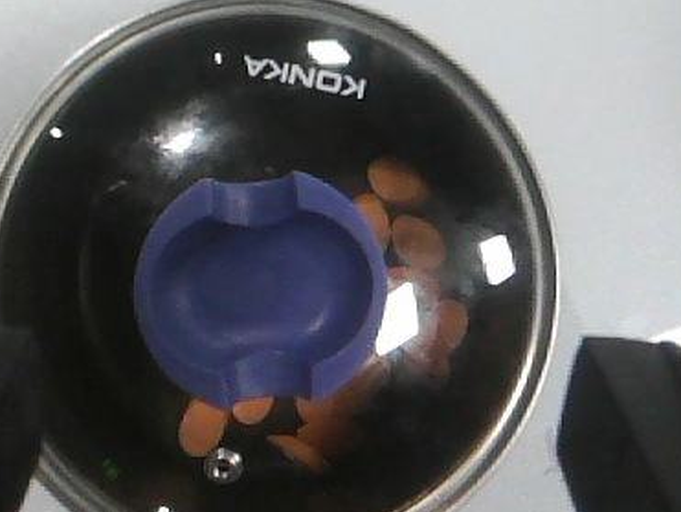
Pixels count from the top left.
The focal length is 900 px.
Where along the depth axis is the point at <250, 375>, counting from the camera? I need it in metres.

0.220

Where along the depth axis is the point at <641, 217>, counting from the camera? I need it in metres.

0.361

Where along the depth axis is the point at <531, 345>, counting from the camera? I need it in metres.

0.267

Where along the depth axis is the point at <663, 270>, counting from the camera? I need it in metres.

0.361

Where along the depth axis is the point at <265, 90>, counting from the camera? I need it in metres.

0.260

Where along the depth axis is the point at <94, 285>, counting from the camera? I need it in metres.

0.268

